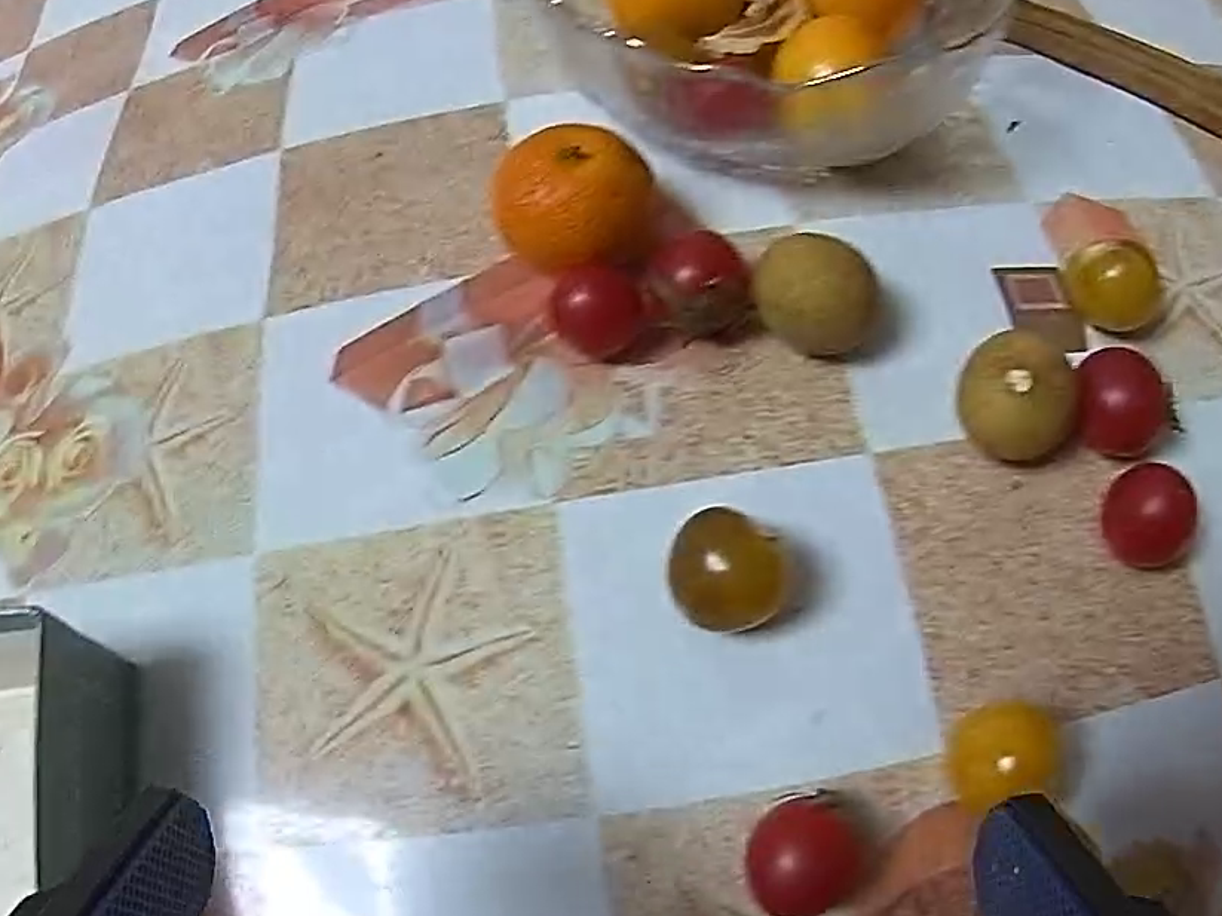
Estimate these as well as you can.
Which half, bottom or top, does the red tomato at <805, 848> occupy after the frame is given a three-quarter turn anticlockwise?
=> bottom
The red tomato at <805, 848> lands on which side, left or right, if the image is flipped top-to-bottom?
=> right
